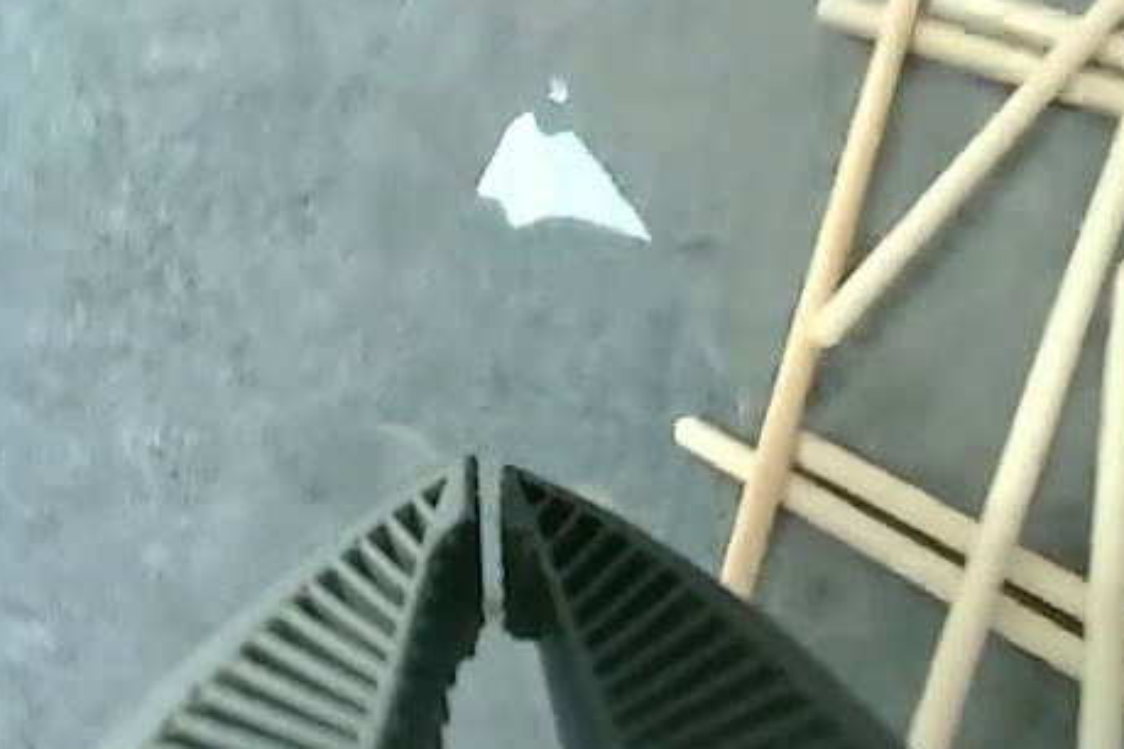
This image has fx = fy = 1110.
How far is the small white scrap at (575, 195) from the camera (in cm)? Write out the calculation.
Real size ~ 3.4 cm
Opposite edges: (492, 154), (648, 232)
Apparent size = sqrt((648 - 492)**2 + (232 - 154)**2) = 174 px
Depth = focal length * real size / apparent size = 1110 * 3.4 / 174 = 21.7 cm
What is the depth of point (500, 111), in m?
0.214
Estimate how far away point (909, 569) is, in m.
0.170
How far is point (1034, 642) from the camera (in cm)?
16.2
